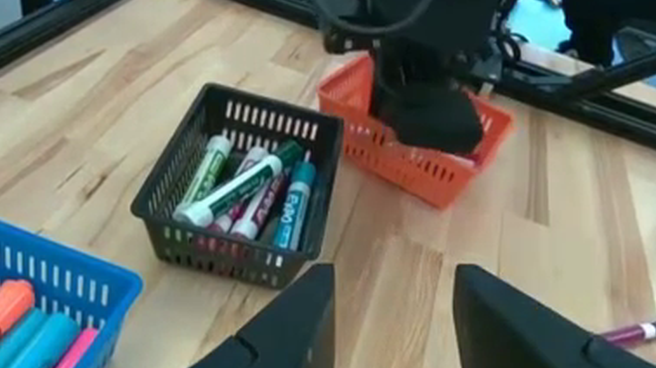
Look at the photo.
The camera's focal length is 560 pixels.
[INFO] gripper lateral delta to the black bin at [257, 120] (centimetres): left by 8
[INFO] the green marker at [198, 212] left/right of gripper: left
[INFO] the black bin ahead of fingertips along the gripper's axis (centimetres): 34
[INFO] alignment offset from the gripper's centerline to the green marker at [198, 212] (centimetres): left by 11 / down by 8
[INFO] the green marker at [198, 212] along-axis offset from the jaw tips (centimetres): 24
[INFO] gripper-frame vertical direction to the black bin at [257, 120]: down
